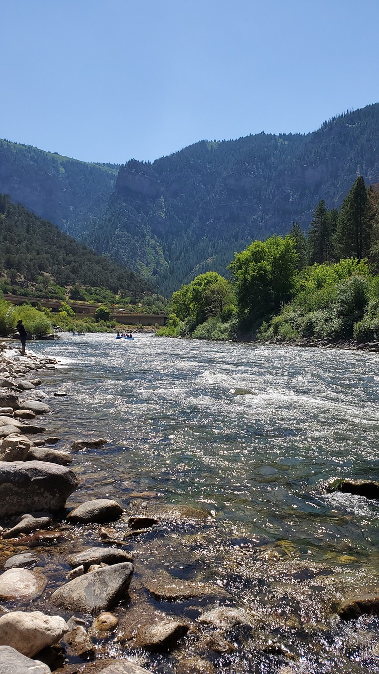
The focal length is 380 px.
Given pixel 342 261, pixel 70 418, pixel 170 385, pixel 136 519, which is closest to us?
pixel 136 519

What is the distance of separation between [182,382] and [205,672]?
15.8 meters

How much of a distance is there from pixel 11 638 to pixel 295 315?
168ft

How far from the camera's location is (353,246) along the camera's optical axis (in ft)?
226

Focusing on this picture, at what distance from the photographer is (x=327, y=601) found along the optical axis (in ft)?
13.9

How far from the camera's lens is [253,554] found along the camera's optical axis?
16.9 ft

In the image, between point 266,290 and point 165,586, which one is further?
point 266,290

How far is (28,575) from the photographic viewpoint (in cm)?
446

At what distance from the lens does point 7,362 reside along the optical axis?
78.0ft

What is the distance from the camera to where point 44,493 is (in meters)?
6.16

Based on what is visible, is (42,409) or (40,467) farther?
(42,409)

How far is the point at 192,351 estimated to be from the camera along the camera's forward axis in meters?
39.4

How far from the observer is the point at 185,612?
4.02m

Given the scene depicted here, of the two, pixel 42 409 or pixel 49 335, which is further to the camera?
pixel 49 335

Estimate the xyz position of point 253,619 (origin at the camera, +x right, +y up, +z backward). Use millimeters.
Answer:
(665, -2937, -3965)

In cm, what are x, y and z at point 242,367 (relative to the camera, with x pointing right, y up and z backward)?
(347, -197, -2480)

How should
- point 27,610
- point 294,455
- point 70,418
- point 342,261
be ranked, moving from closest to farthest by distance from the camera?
point 27,610
point 294,455
point 70,418
point 342,261

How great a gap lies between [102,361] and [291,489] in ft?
80.2

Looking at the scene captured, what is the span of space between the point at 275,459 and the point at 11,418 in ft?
23.9

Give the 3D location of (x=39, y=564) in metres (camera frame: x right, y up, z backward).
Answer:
(-1.87, -2.85, -4.77)

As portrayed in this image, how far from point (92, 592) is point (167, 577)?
3.10ft

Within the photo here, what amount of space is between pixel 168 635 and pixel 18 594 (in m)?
1.74

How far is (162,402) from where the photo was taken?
47.5ft
